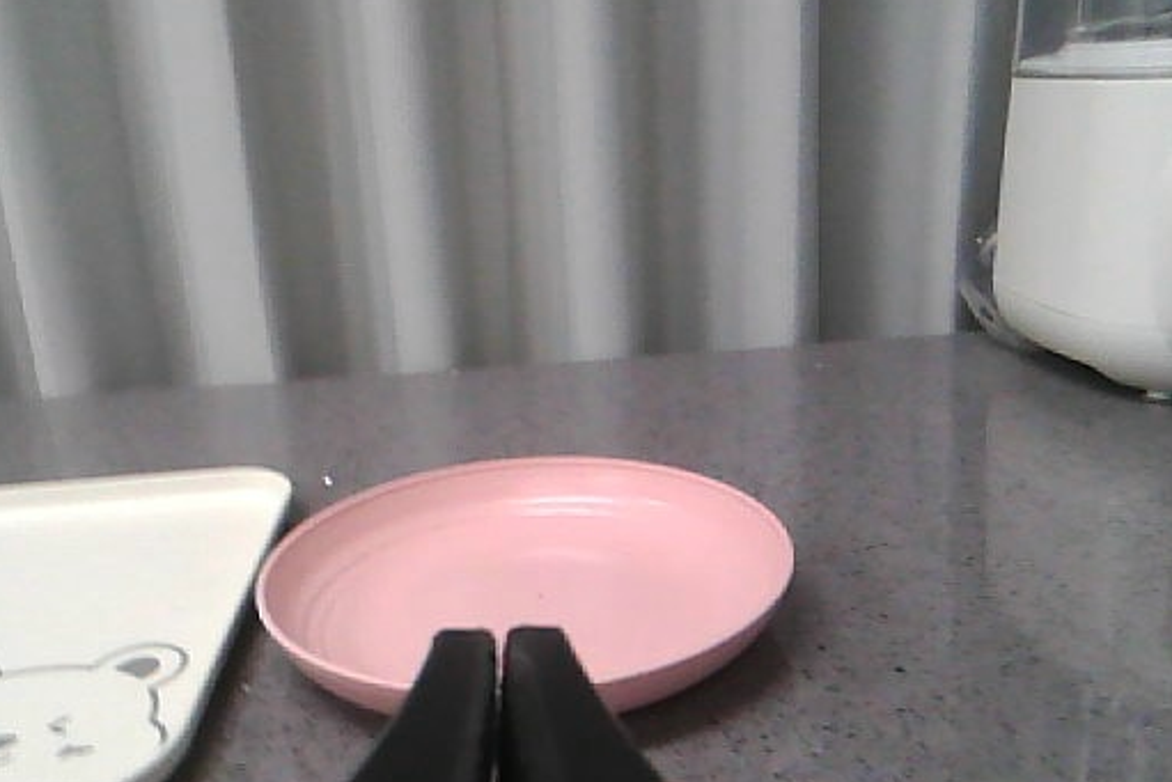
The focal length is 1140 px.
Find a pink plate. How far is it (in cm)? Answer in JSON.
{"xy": [657, 565], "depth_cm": 44.7}
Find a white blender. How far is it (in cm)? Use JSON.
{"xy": [1115, 223], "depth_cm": 57.7}
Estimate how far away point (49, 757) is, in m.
0.36
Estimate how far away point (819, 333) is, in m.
0.81
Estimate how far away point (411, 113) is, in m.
0.74
